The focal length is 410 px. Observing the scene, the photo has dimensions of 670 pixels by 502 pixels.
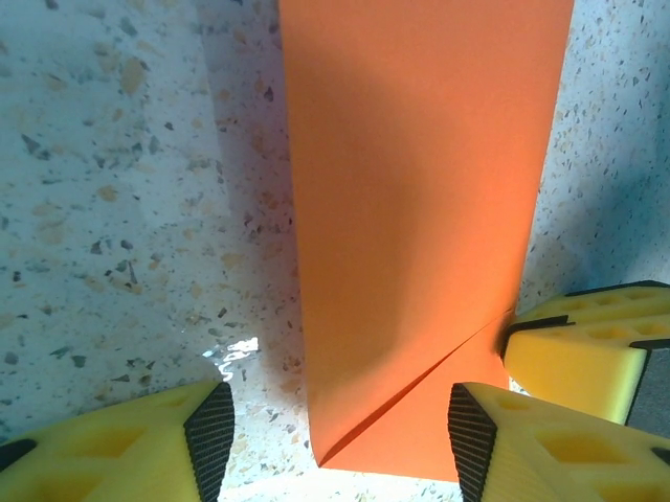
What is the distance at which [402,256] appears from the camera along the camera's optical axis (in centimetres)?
10.9

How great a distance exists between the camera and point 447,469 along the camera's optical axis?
6.04 inches

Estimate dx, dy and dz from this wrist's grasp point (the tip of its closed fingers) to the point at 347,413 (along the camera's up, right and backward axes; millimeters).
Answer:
(-12, 2, -21)

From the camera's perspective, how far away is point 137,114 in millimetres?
69

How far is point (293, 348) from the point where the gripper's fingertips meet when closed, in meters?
0.017

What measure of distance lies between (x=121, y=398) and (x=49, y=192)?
42 millimetres

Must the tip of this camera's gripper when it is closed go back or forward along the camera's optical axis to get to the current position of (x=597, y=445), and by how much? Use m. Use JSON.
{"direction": "back", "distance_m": 0.029}

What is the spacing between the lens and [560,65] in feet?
0.416

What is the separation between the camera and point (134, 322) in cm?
7.8

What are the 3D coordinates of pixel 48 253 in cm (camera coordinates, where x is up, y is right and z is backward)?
(-0.1, -4.8, -6.7)

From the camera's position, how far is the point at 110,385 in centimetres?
7.8

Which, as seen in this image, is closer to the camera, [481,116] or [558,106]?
[481,116]

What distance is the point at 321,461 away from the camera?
116 mm

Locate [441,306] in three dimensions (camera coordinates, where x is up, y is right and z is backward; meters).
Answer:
(-0.017, 0.032, -0.123)

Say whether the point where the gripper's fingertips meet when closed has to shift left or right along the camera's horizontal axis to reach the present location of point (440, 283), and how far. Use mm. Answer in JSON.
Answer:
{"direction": "right", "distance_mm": 30}

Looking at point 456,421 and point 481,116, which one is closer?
point 456,421

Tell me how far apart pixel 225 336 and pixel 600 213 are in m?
0.160

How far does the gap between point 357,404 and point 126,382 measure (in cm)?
6.1

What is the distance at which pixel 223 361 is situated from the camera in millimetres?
91

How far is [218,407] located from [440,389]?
7.9cm

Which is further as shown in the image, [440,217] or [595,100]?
[595,100]

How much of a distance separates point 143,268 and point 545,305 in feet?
0.476

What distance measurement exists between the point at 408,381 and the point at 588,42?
0.125 meters

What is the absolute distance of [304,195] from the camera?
90 millimetres

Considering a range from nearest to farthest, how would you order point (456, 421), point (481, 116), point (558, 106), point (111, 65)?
point (111, 65)
point (456, 421)
point (481, 116)
point (558, 106)

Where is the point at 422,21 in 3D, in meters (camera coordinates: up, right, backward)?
(0.053, 0.020, -0.093)

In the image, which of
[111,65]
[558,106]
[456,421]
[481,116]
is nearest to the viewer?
[111,65]
